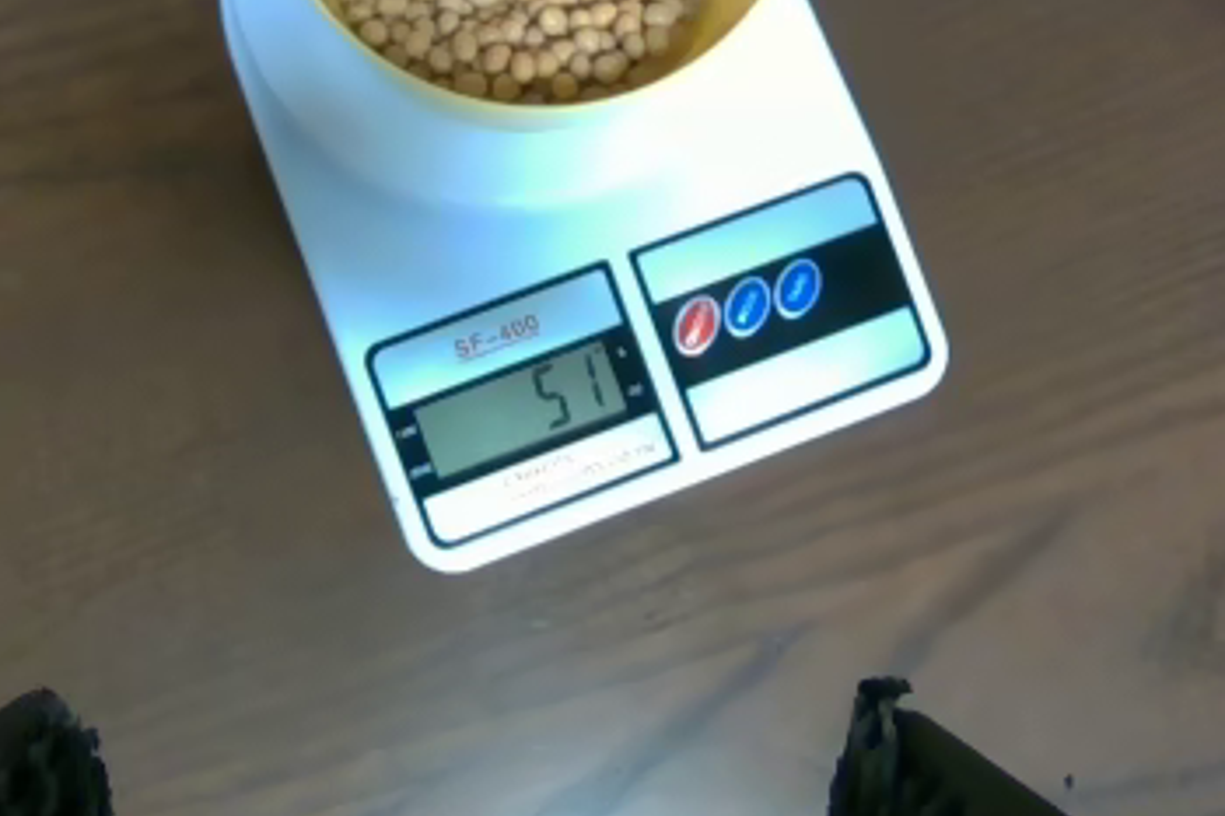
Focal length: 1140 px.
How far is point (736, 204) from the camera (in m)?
0.298
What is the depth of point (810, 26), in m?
0.305
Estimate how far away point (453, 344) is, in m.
0.291
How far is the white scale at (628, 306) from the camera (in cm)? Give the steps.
Physical size ≈ 14.9 cm
Edge pixels: (295, 228), (822, 38)
Size in pixels = √((822 − 295)² + (228 − 38)²) = 560 px
Depth = focal length × physical size ÷ size in pixels = 1140 × 14.9 ÷ 560 = 30.3 cm
